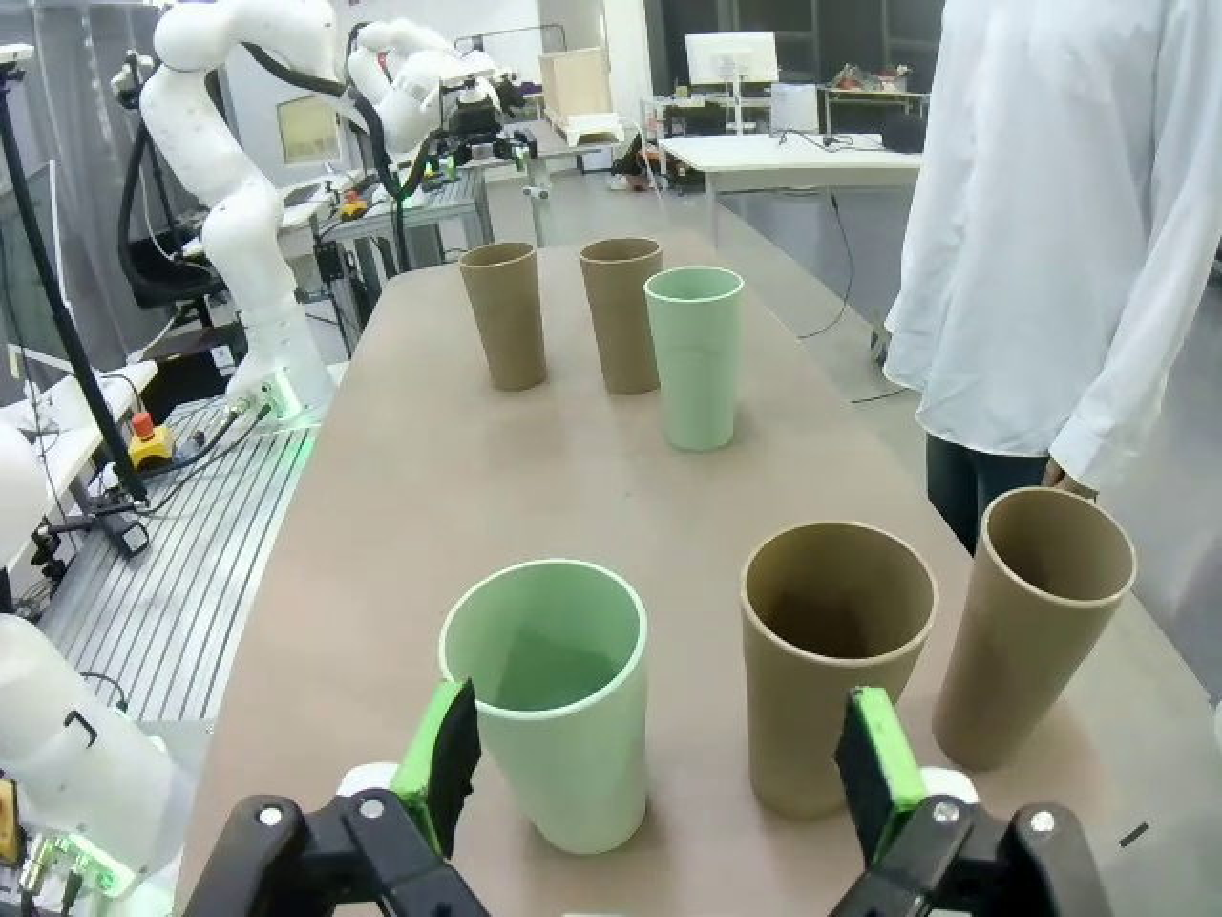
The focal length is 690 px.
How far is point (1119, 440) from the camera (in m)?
0.57
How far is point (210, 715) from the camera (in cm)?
60.9
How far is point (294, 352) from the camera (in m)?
1.06
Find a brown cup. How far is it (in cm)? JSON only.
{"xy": [837, 597], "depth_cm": 33.5}
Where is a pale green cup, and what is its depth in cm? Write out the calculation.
Pixel: (711, 400)
Edges: (695, 268), (695, 449)
Size in pixels = 449 - 268 = 181 px
True size ≈ 17.3 cm
Depth = focal length × true size / size in pixels = 690 × 17.3 / 181 = 66.0 cm
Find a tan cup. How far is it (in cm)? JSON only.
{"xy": [503, 268], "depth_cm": 70.1}
